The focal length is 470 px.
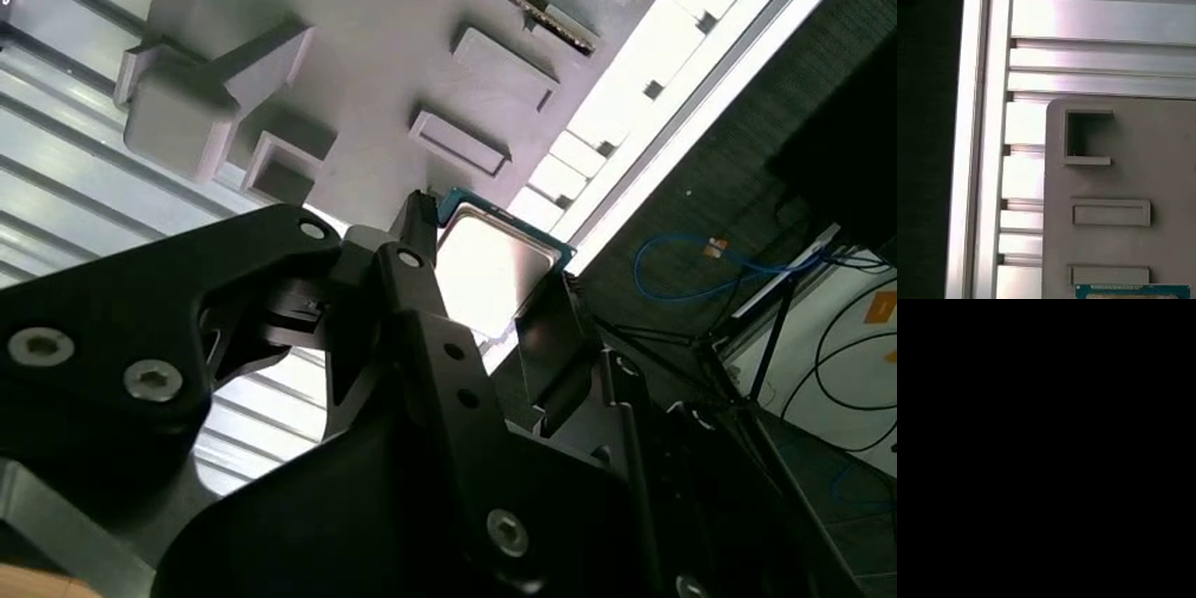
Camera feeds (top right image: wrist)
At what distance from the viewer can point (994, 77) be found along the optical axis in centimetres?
35.4

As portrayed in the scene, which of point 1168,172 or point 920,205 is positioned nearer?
point 1168,172

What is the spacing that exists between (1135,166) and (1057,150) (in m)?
0.057

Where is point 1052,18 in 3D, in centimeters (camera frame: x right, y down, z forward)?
(0.5, -9.8, 34.9)

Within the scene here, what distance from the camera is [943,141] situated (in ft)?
4.143

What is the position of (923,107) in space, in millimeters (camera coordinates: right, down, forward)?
(-319, -112, 1274)

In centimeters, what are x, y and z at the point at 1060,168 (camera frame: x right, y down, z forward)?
(1.1, 1.3, 33.8)

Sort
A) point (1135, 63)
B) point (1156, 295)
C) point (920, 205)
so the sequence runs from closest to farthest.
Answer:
1. point (1156, 295)
2. point (1135, 63)
3. point (920, 205)

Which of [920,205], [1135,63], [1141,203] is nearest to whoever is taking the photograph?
[1141,203]

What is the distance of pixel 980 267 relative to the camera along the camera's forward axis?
1.155ft

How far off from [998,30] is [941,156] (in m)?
0.944

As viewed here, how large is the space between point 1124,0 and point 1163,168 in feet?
0.422

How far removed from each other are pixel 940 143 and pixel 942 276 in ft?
1.128

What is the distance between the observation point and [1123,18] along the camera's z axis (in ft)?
1.122

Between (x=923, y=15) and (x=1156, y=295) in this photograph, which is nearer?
(x=1156, y=295)

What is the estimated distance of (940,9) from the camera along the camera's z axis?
4.186ft

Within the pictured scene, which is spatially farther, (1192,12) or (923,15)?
(923,15)

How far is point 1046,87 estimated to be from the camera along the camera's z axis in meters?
0.349

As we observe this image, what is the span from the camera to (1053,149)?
340 millimetres

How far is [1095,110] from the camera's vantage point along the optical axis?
11.78 inches

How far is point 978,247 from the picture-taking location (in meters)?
0.353

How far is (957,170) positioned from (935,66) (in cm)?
97.6

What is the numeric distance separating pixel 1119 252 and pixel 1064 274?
0.138ft
